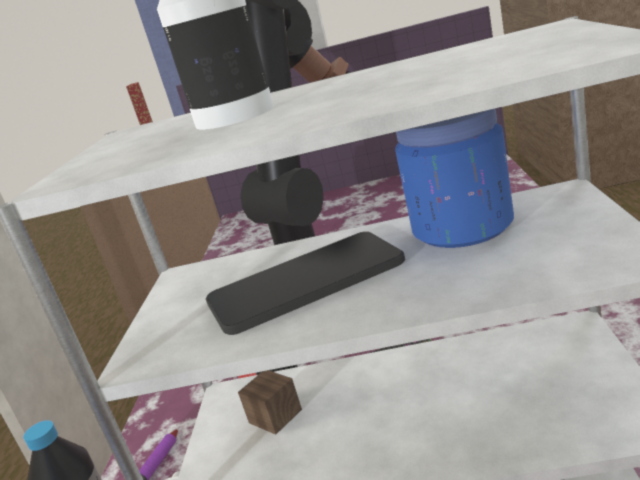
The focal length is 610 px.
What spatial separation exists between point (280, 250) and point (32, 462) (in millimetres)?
341

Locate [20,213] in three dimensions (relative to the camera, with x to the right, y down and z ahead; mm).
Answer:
(-183, -16, 373)

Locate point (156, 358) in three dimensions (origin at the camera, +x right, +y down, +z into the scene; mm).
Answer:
(-119, 86, 443)

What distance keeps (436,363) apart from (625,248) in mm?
225

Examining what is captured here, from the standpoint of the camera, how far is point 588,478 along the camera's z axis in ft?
1.956

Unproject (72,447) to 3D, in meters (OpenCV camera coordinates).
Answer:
(-0.260, 0.218, 0.642)

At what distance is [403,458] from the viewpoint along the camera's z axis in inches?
19.18

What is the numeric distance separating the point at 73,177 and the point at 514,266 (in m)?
0.309

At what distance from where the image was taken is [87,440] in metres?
1.860

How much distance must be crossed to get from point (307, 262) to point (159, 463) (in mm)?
427

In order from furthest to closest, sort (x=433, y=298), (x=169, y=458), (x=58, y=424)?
1. (x=58, y=424)
2. (x=169, y=458)
3. (x=433, y=298)

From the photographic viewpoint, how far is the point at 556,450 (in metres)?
0.457

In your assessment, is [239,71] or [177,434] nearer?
[239,71]

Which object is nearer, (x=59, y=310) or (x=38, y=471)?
(x=59, y=310)

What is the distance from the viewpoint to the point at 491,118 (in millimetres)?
458

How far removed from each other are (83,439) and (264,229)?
3.014ft

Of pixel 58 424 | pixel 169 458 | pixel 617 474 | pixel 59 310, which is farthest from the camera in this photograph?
pixel 58 424

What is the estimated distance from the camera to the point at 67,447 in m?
0.636

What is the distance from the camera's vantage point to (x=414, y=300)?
0.428m

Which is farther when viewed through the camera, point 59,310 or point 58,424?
point 58,424

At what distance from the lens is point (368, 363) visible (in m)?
0.617

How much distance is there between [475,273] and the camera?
44.2 centimetres

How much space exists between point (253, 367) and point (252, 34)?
0.234 m
